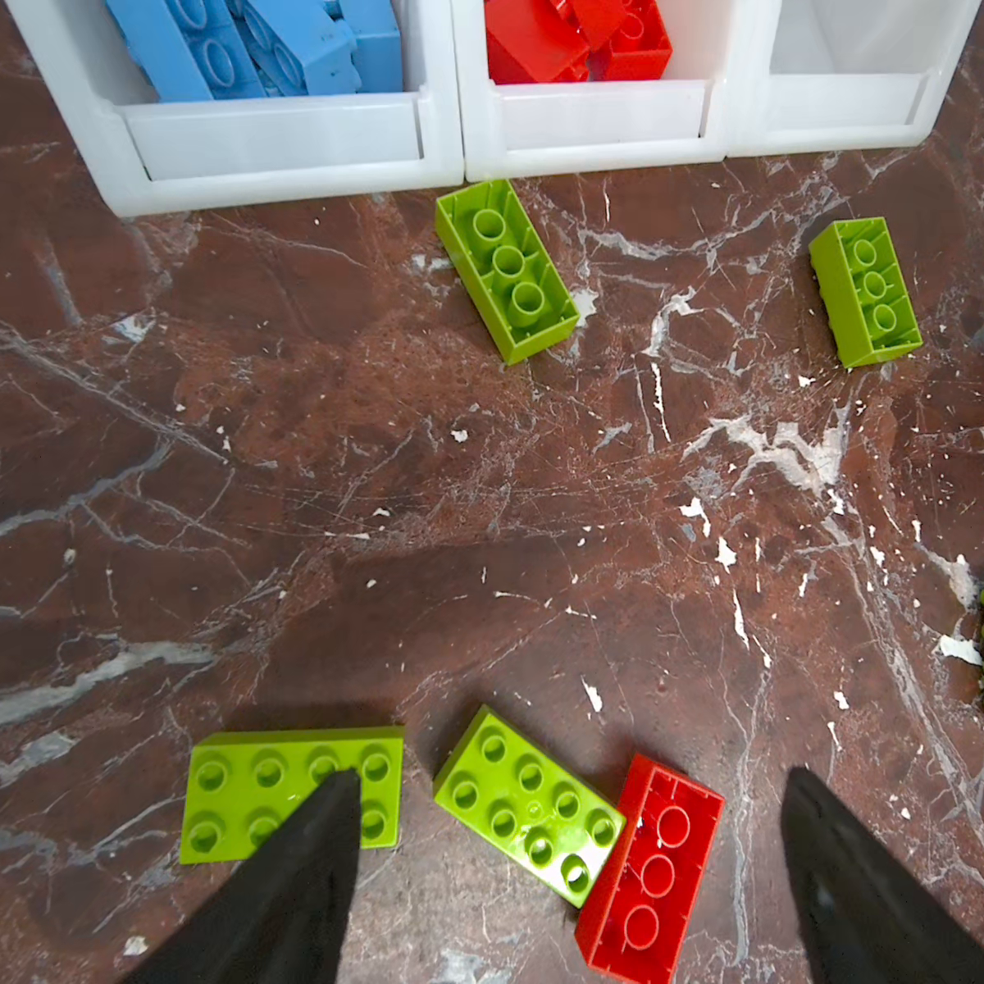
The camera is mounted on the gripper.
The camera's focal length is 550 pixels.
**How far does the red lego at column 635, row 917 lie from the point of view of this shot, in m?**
About 0.197 m.

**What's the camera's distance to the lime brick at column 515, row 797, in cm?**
About 19.2 cm.

